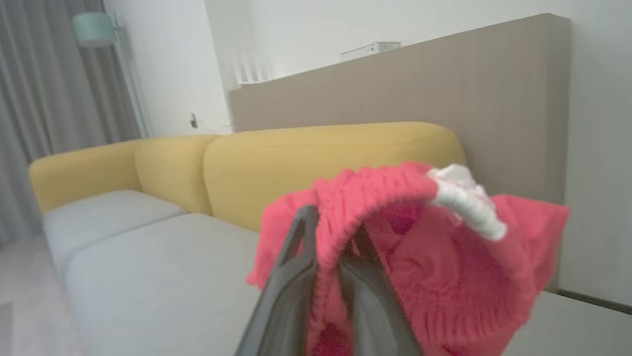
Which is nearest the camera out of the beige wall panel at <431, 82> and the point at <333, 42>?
The beige wall panel at <431, 82> sits closer.
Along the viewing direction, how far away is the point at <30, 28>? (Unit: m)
About 2.774 metres.
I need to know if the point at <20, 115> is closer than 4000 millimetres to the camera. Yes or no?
Yes.
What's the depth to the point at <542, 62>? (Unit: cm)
Its depth is about 72.8 centimetres.
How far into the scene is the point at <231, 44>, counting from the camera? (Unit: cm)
Looks like 184.5 centimetres.
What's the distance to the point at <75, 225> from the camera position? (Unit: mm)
It's roughly 1590 millimetres from the lens.
